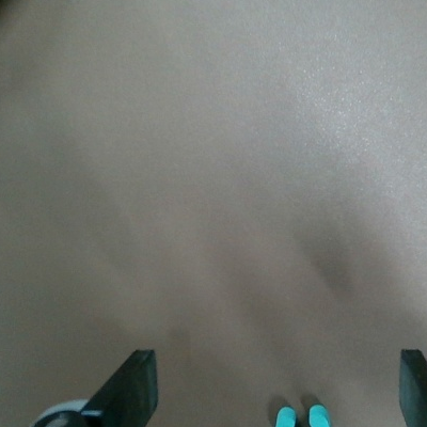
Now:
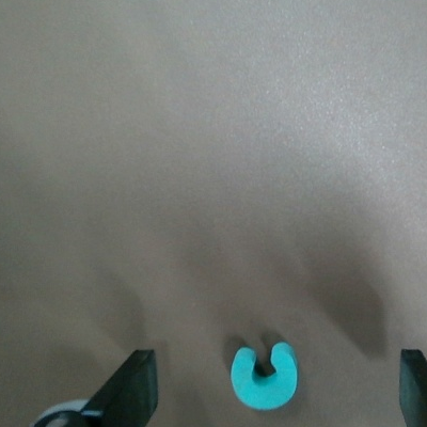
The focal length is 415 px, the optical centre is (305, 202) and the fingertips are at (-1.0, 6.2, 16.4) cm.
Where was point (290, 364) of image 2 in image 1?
[325, 425]
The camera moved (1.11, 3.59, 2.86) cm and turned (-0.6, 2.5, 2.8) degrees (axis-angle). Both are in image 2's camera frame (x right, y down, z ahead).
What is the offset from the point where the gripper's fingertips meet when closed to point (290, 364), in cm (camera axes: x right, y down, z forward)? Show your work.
In image 1: (325, 425)
Lens distortion: small
Corrected for the turn = (325, 425) rotated by (0.6, -2.5, -2.8) degrees = (318, 418)
Parallax in y = 418 - 364 = 54 px
Pixels from centre = 418 - 202 = 216 px
Depth = (focal length * move down - pixels from centre * move ahead) / parallax = (415 * 3.59 - 216 * 2.86) / 54 = (1489.85 - 617.76) / 54 = 872.09 / 54 = 16.1 cm
Right of the camera = (x - centre x) * depth / focal length = (290 - 305) * 16.1 / 415 = -0.6 cm
Down from the camera = (y - centre y) * depth / focal length = (364 - 202) * 16.1 / 415 = 6.3 cm
From the fingertips = (right, down, depth) - fingertips = (-0.6, 6.3, 16.1) - (-1.0, 6.2, 16.4) = (0.4, 0.1, -0.3) cm
Would closing now pinch that exact spot? yes
